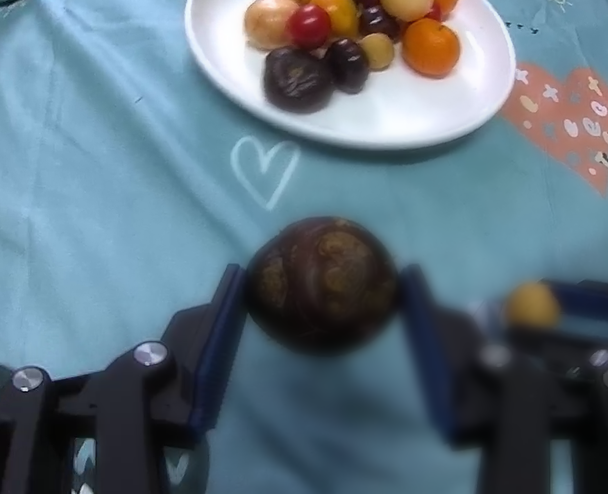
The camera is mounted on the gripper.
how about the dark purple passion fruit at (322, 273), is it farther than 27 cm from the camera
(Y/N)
N
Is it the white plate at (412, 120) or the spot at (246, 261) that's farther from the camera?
the white plate at (412, 120)
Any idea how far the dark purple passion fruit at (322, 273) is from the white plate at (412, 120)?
19.8 cm
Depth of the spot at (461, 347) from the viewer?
8.6 cm
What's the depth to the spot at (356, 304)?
11.1 cm
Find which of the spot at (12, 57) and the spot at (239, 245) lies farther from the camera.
the spot at (12, 57)
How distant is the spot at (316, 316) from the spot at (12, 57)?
34.1 cm
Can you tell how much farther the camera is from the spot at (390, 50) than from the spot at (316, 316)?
16.7 cm
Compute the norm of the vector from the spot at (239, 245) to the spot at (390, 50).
17.5 cm
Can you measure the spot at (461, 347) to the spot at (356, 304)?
3.3 cm
